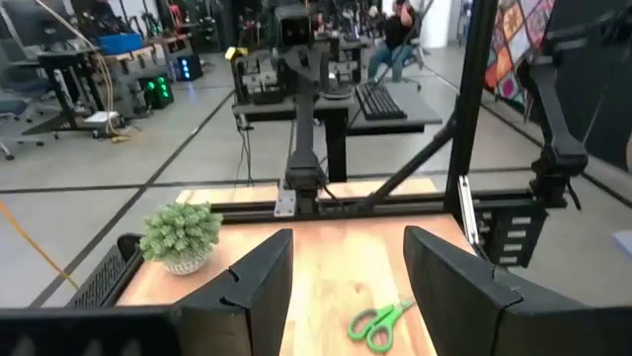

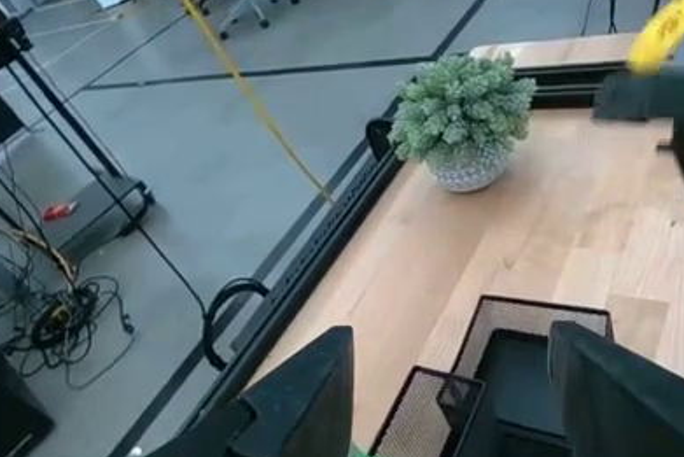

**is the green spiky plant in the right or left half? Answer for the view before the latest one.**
left

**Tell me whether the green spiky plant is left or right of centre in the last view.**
right

